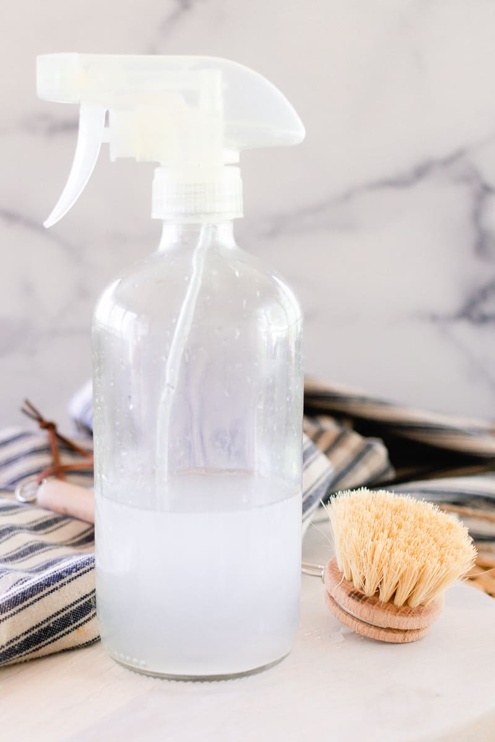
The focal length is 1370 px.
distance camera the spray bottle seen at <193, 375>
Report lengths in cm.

Roughly 52.4 cm.

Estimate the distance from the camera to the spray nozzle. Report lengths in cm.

Roughly 48.6 cm.

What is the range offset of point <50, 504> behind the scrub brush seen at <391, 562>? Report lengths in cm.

Roughly 14.5 cm.

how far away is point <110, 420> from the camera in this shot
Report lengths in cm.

Roughly 51.8 cm.

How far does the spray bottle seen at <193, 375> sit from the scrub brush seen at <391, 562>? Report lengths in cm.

Roughly 10.4 cm.

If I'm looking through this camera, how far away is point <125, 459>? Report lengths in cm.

Roughly 51.6 cm.

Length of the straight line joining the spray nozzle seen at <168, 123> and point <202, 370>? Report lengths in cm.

Roughly 9.7 cm.

